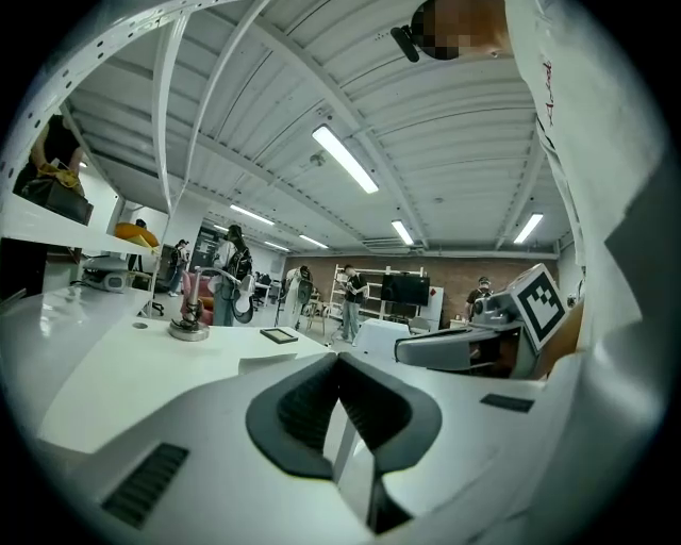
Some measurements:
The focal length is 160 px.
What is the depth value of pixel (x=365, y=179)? Approximately 1.97 meters.
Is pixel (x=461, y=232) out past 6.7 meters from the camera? No
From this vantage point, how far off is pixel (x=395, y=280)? Roughly 4.29 meters.
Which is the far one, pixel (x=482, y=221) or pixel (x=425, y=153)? It would be pixel (x=482, y=221).
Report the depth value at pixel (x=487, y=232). 3.02 meters.
